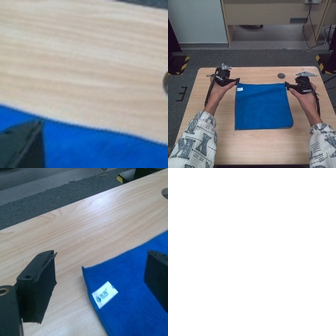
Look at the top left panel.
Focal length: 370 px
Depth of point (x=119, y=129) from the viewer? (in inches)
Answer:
10.0 in
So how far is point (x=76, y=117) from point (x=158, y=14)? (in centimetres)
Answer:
13.7 cm
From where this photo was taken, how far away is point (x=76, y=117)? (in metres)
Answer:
0.267 m
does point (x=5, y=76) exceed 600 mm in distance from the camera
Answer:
no
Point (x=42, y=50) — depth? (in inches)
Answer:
12.9 in
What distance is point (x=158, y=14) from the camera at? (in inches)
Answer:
13.5 in
